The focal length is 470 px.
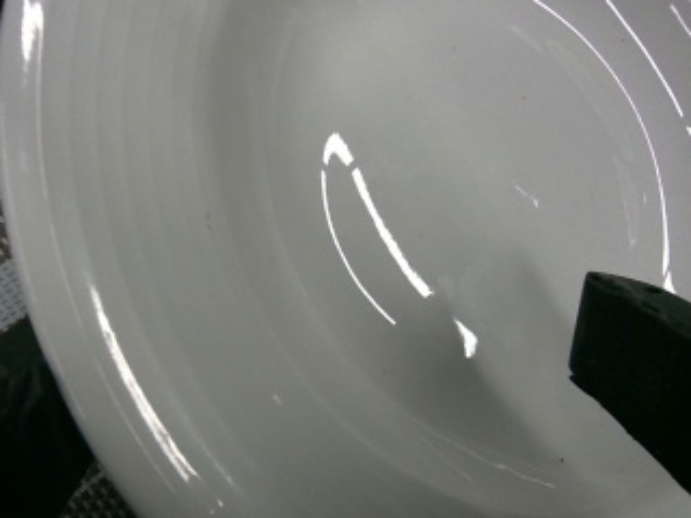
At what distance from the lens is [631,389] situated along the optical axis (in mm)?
78

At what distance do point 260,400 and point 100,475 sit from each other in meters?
0.039

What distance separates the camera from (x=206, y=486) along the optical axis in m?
0.067

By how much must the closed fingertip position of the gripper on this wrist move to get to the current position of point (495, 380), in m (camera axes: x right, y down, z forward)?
(0.034, 0.022, 0.000)

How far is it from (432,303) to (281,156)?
48mm

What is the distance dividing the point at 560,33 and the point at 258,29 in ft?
0.303

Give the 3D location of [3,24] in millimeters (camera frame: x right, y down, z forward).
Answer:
(-49, -34, 64)

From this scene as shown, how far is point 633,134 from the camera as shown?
5.51 inches

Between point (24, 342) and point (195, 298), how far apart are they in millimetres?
24

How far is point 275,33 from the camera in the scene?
10.0 centimetres

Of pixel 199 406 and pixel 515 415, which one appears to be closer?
pixel 199 406

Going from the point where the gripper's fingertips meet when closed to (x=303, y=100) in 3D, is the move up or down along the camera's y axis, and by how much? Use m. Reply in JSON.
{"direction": "up", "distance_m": 0.042}

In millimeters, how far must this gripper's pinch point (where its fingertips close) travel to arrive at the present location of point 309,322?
21

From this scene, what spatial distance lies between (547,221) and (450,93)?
0.042m

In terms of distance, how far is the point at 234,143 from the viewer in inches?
3.49

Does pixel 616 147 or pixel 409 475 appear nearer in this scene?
pixel 409 475

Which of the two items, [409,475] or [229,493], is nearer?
[229,493]

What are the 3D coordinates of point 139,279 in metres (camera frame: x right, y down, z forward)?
(-0.032, 0.003, 0.070)

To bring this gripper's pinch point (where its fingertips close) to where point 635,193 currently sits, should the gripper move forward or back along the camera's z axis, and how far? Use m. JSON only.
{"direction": "forward", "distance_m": 0.025}

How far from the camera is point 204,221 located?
0.257 ft

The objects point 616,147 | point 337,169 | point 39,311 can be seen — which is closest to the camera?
point 39,311

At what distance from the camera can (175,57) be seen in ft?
0.258

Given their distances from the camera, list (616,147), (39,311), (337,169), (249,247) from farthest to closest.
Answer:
(616,147) → (337,169) → (249,247) → (39,311)

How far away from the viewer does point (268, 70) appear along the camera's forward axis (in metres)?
0.099

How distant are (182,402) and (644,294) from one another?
75 mm

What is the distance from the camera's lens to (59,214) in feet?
0.211

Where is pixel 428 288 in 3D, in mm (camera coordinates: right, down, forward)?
(19, 7, 112)
